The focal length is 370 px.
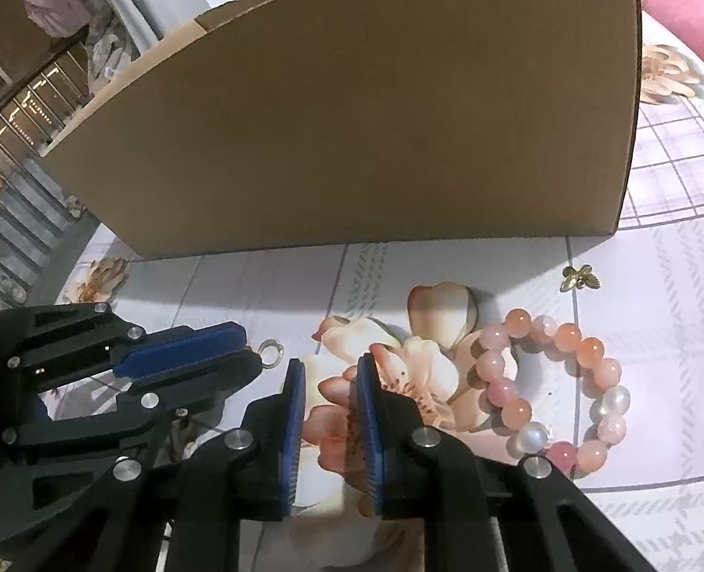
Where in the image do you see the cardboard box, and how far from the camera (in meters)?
[391, 112], 0.102 meters

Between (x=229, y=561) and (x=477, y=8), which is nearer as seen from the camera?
(x=229, y=561)

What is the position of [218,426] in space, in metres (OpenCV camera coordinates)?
(-0.057, 0.062, 0.144)

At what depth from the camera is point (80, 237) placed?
1696 mm

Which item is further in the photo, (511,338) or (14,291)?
(14,291)

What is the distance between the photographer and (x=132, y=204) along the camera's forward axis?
7.14 inches

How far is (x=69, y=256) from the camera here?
162.6 cm

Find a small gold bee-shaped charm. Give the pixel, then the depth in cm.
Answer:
(579, 277), 11.9 cm

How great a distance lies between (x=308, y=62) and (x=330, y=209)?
6.9 cm

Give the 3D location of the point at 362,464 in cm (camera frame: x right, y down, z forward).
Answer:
(0.4, 6.1, 11.5)

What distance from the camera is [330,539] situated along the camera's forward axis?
0.10 meters

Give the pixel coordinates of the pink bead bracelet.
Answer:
(552, 393)

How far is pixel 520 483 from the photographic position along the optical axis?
0.213 feet

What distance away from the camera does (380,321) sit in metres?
0.14

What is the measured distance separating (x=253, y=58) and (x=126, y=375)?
0.13m

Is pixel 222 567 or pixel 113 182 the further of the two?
pixel 113 182

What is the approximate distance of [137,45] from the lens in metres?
1.34

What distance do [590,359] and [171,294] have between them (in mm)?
220

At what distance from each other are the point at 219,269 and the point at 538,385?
173mm

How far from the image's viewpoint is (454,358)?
0.408 feet
